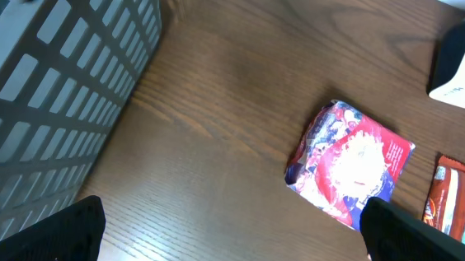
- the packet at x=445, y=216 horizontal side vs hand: right
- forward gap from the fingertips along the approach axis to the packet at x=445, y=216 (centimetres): 19.7
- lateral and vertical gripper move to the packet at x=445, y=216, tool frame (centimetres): right: 29.4, down: 21.1
